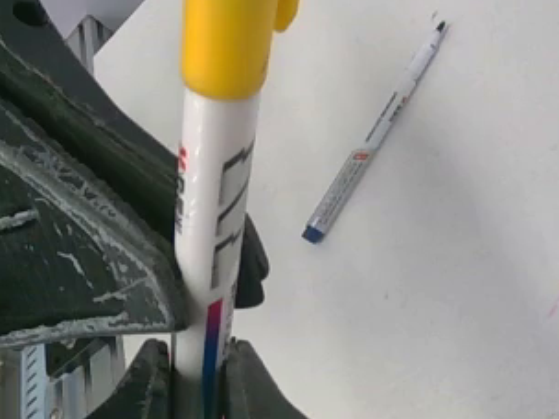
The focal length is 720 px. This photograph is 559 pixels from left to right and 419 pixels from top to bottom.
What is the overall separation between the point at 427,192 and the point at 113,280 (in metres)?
0.263

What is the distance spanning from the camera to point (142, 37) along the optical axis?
0.645m

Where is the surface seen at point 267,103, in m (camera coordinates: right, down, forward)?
(-0.009, -0.068, 0.474)

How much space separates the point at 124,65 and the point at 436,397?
45.1 cm

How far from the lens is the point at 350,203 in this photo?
38.7 cm

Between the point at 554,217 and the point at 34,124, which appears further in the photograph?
the point at 554,217

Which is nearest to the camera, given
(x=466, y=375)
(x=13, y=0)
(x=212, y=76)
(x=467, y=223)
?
(x=212, y=76)

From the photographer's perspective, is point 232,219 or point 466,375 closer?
point 232,219

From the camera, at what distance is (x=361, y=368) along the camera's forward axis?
33.6 cm

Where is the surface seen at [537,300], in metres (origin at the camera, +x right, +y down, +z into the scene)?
(0.103, 0.037, 0.296)

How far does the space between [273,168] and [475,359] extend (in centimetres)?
18.7

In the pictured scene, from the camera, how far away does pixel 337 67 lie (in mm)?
443

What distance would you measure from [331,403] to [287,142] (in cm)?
17.1

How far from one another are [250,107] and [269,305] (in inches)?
12.13

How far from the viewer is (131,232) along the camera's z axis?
0.362 feet

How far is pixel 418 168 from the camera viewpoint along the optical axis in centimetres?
36.7

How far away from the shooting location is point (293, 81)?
0.466 m

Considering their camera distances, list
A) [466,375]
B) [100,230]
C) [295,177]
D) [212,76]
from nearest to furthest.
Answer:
[212,76]
[100,230]
[466,375]
[295,177]

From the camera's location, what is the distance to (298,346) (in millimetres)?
366

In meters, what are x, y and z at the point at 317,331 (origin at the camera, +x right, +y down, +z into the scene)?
(0.019, 0.062, 0.363)

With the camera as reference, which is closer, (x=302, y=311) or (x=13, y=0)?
(x=13, y=0)

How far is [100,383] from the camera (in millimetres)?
470

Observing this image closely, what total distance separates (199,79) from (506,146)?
27.5 cm
